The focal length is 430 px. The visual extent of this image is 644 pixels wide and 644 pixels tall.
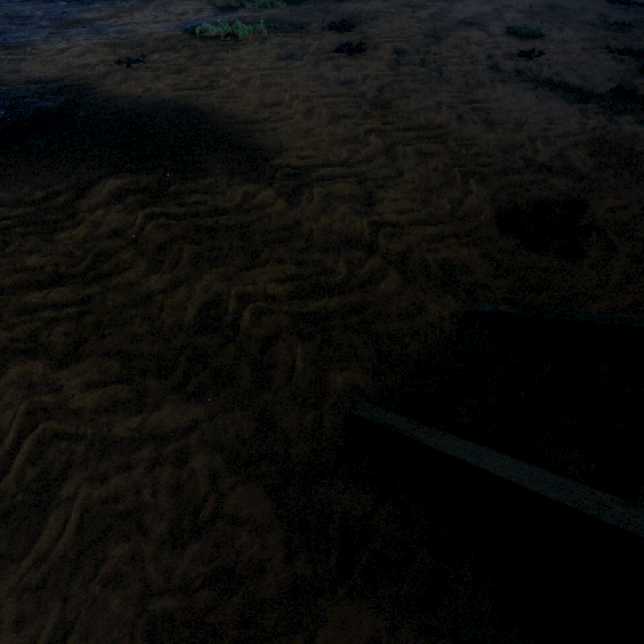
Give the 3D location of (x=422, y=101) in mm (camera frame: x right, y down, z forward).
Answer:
(1408, -3052, 5786)

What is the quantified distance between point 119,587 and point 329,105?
18.3 ft

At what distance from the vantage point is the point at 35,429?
96.7 inches

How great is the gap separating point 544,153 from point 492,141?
605 mm

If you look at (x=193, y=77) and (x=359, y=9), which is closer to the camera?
(x=193, y=77)

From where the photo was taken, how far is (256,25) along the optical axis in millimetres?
7745

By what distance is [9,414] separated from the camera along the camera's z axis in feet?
8.21

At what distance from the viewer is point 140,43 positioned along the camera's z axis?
7246 mm

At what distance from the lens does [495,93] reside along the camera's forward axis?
600 centimetres

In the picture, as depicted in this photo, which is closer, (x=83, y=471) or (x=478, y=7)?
(x=83, y=471)

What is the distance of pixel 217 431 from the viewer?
2.42 m

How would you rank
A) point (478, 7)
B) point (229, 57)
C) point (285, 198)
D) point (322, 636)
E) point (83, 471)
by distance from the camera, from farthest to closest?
point (478, 7) → point (229, 57) → point (285, 198) → point (83, 471) → point (322, 636)

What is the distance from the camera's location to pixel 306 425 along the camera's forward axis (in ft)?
7.90

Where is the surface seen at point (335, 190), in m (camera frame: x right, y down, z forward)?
(0.15, -1.29, 4.17)

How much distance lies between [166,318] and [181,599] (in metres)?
1.72

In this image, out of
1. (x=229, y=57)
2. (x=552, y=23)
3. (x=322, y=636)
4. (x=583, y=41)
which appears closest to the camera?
(x=322, y=636)

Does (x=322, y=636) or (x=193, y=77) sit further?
(x=193, y=77)

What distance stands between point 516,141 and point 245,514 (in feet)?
16.6

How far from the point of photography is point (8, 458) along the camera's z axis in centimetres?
235

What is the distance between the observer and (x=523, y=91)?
20.2 feet

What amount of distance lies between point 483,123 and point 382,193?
2.36 m

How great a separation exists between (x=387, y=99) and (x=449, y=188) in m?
2.37

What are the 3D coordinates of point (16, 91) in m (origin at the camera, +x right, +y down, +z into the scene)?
(-3.98, -3.03, 5.79)
